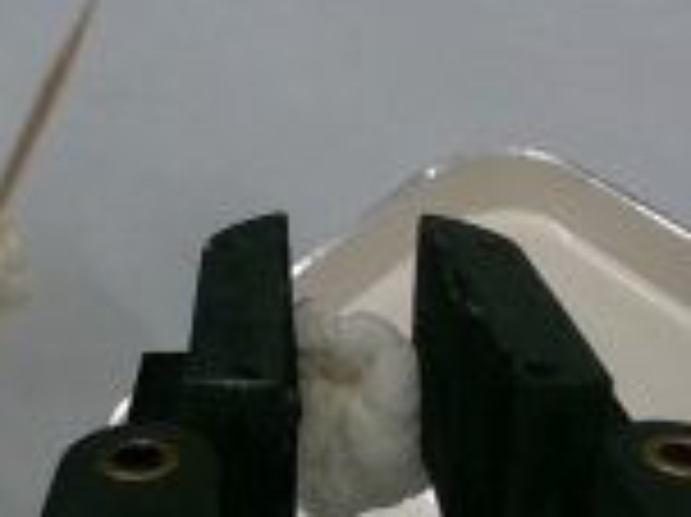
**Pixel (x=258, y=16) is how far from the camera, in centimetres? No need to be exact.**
approximately 40 centimeters

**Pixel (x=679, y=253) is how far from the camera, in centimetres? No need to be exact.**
approximately 25 centimeters

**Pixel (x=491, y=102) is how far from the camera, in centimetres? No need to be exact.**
approximately 33 centimeters

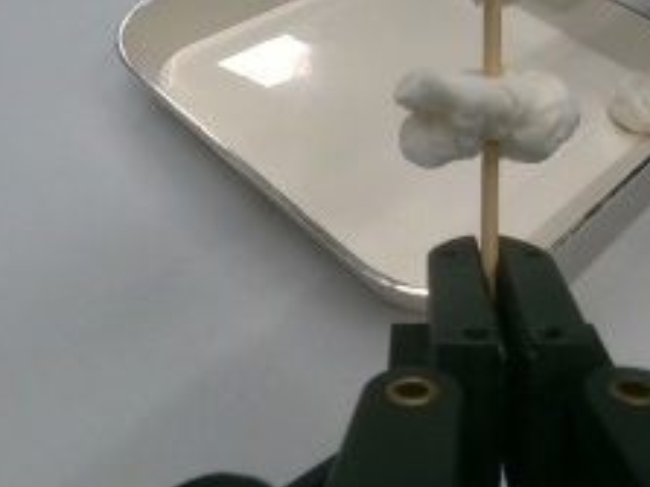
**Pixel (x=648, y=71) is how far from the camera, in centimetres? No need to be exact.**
approximately 21 centimeters

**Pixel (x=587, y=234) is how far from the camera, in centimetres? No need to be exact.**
approximately 17 centimeters

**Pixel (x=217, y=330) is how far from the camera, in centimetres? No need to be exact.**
approximately 16 centimeters

